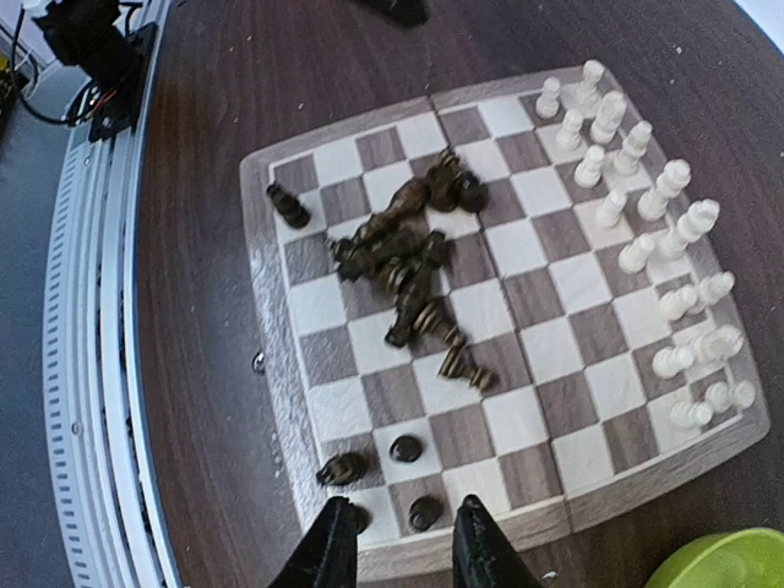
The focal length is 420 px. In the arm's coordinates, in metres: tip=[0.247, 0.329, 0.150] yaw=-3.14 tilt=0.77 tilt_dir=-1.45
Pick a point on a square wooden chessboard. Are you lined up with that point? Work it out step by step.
Square wooden chessboard: pixel (572, 441)
Going straight down, the gripper lands at: (431, 473)
Offset right in the image ≈ 0.074 m
Offset up in the image ≈ 0.012 m
Image right, in the arm's axes = (cos(yaw), sin(yaw)) = (cos(-3.14), sin(-3.14)) = (-1.000, -0.002)
Image up, in the arm's axes = (-sin(yaw), cos(yaw)) = (0.002, -1.000)
Move = offset right × image right + offset up × image up = 0.074 × (-1.000, -0.002) + 0.012 × (0.002, -1.000) = (-0.074, -0.012) m
New position = tip + move = (0.247, 0.329) + (-0.074, -0.012) = (0.173, 0.317) m
Distance to move = √((-0.074)² + (-0.012)²) = 0.075 m
Lined up (within 0.02 m)? 0.075 ≥ 0.02, so no
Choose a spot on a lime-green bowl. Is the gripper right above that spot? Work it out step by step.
Lime-green bowl: pixel (687, 566)
Going straight down, the gripper lands at: (431, 473)
Offset right in the image ≈ 0.130 m
Offset up in the image ≈ -0.063 m
Image right, in the arm's axes = (cos(yaw), sin(yaw)) = (cos(-3.14), sin(-3.14)) = (-1.000, -0.002)
Image up, in the arm's axes = (-sin(yaw), cos(yaw)) = (0.002, -1.000)
Move = offset right × image right + offset up × image up = 0.130 × (-1.000, -0.002) + (-0.063) × (0.002, -1.000) = (-0.130, 0.063) m
New position = tip + move = (0.247, 0.329) + (-0.130, 0.063) = (0.117, 0.392) m
Distance to move = √((-0.130)² + 0.063²) = 0.144 m
Lined up (within 0.02 m)? 0.144 ≥ 0.02, so no
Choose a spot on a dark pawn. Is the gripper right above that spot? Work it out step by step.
Dark pawn: pixel (287, 205)
Going straight down, the gripper lands at: (431, 473)
Offset right in the image ≈ -0.075 m
Offset up in the image ≈ 0.144 m
Image right, in the arm's axes = (cos(yaw), sin(yaw)) = (cos(-3.14), sin(-3.14)) = (-1.000, -0.002)
Image up, in the arm's axes = (-sin(yaw), cos(yaw)) = (0.002, -1.000)
Move = offset right × image right + offset up × image up = -0.075 × (-1.000, -0.002) + 0.144 × (0.002, -1.000) = (0.075, -0.144) m
New position = tip + move = (0.247, 0.329) + (0.075, -0.144) = (0.322, 0.185) m
Distance to move = √(0.075² + (-0.144)²) = 0.162 m
Lined up (within 0.02 m)? 0.162 ≥ 0.02, so no
